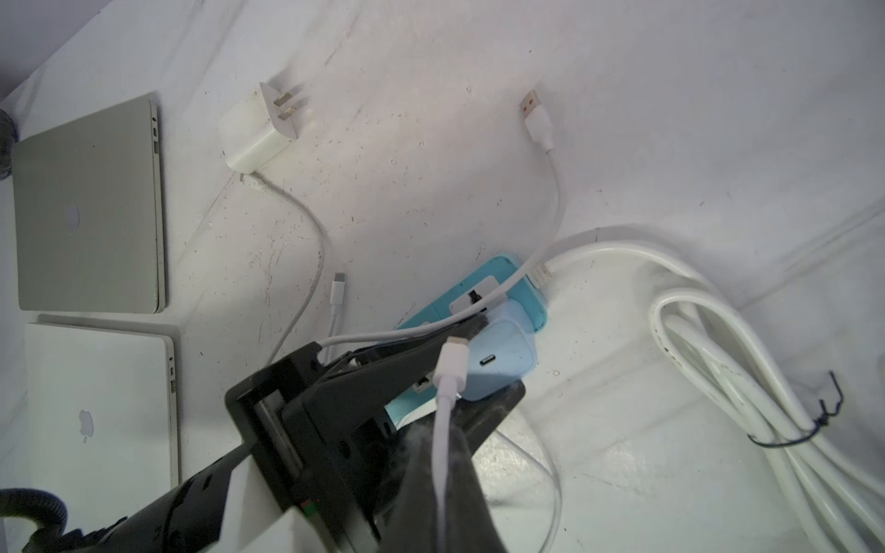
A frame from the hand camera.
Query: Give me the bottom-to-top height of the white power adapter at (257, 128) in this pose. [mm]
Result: 26
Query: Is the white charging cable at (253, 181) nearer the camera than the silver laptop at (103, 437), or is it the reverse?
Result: white charging cable
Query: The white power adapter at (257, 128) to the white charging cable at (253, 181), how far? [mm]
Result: 49
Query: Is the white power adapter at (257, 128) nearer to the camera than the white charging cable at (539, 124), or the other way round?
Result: white charging cable
